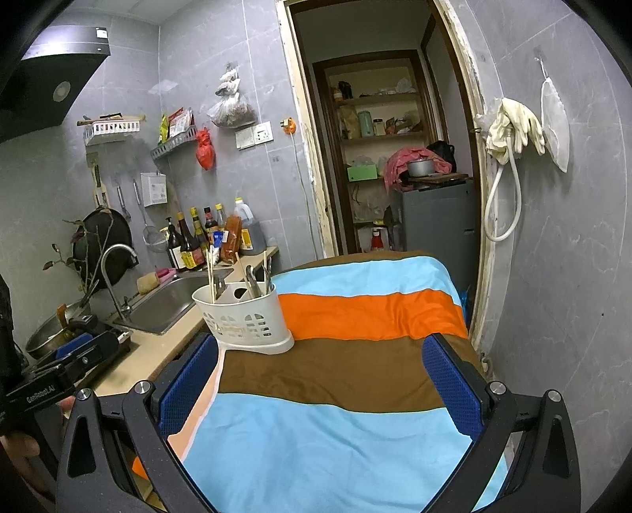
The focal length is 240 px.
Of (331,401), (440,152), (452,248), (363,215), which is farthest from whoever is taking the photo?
(363,215)

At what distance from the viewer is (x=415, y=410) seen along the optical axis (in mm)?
262

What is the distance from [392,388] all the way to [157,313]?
3.027 ft

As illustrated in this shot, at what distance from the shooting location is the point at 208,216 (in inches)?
41.48

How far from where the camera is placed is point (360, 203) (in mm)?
2199

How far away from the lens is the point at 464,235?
4.003 ft

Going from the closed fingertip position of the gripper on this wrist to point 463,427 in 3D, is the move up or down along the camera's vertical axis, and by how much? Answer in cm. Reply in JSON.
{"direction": "down", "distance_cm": 2.2}

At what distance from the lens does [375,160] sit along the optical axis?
6.700ft

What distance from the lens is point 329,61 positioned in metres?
1.616

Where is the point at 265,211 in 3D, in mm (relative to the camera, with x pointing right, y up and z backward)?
(-228, 240, -1033)

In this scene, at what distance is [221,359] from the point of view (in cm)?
43.9

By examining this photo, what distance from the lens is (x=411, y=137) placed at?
1.863 metres

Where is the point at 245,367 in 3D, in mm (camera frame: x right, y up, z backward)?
(-132, -188, -408)

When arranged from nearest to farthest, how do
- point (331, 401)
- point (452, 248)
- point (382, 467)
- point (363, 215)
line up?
point (382, 467), point (331, 401), point (452, 248), point (363, 215)

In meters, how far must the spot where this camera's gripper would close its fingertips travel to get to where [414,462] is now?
0.225

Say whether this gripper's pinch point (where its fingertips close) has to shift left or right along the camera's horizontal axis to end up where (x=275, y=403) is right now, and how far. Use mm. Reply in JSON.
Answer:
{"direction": "left", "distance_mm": 64}

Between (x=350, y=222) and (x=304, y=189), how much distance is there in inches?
51.98

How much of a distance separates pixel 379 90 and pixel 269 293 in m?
2.230

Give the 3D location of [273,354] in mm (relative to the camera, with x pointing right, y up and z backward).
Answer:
(-84, -170, -438)

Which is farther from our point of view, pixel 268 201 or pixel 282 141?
pixel 268 201

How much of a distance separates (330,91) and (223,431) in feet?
7.752

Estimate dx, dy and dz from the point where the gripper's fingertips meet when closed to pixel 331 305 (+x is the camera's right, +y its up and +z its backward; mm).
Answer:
(31, -53, -424)

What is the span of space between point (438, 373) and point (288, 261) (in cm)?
104.1

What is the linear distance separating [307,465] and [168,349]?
17.41 inches

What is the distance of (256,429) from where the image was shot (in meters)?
0.273

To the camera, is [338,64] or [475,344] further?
[338,64]

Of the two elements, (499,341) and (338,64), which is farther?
(338,64)
